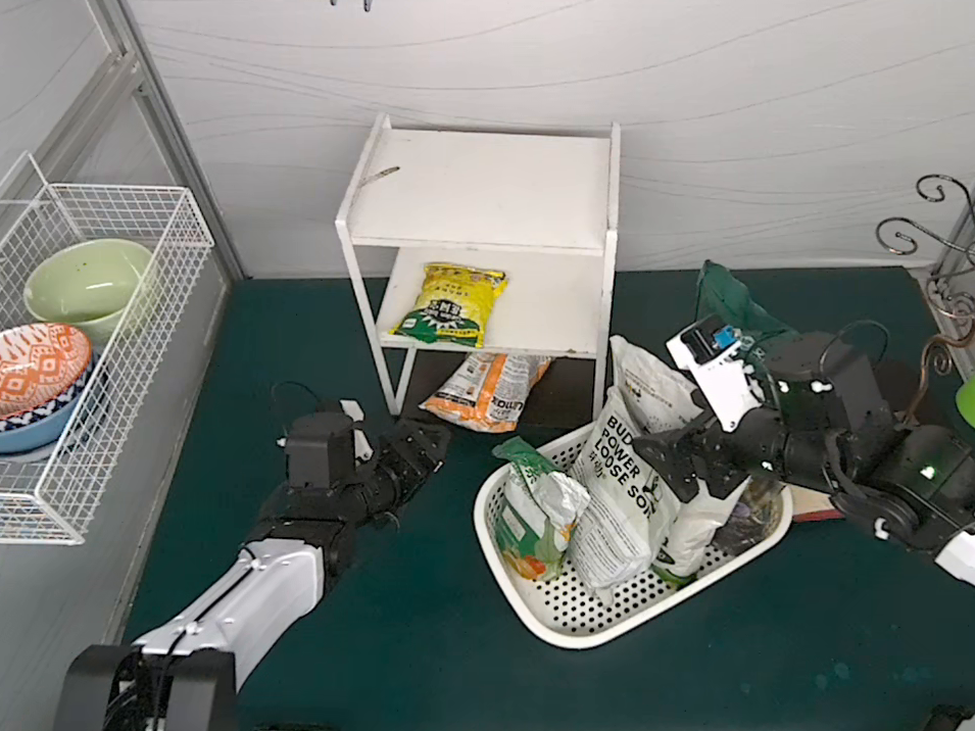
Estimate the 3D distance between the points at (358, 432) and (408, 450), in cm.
9.2
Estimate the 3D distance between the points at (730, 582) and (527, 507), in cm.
24.4
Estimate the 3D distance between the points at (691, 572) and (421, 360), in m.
0.496
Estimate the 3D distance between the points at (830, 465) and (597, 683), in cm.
44.1
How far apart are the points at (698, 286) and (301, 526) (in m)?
0.468
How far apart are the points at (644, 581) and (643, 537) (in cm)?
10.7
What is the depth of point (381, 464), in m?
0.809
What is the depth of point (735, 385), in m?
0.619
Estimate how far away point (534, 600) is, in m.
0.886
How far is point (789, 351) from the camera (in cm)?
55.8
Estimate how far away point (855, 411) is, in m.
0.520
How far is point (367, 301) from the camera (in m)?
0.865
